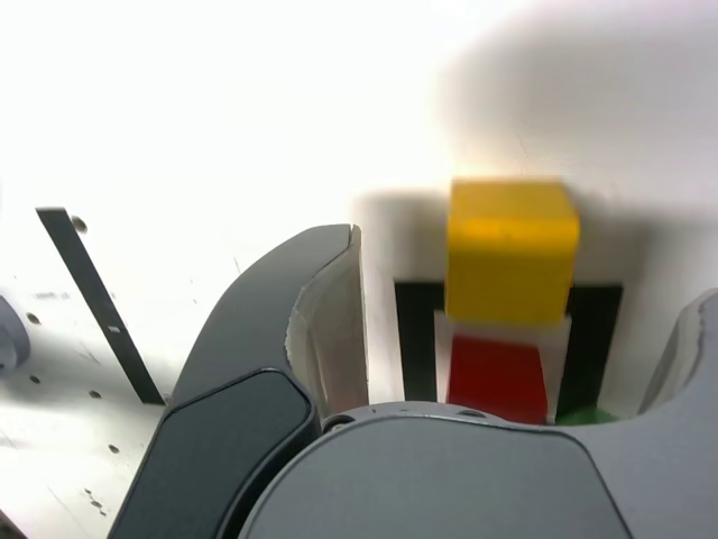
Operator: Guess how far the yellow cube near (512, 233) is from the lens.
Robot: 14.1 cm
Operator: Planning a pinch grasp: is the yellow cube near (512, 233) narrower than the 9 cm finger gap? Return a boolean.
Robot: True
